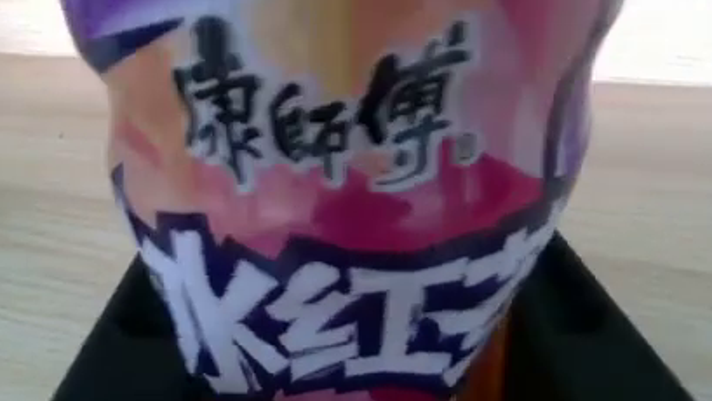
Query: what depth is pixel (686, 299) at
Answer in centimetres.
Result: The depth is 25.2cm.
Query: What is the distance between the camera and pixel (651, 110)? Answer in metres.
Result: Depth: 0.399m.
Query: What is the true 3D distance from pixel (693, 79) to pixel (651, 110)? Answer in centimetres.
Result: Approximately 5.6cm.
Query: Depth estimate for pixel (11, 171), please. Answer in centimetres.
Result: Roughly 34.3cm.
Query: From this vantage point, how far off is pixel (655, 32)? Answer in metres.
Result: 0.415m from the camera.
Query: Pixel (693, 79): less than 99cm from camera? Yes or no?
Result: Yes.
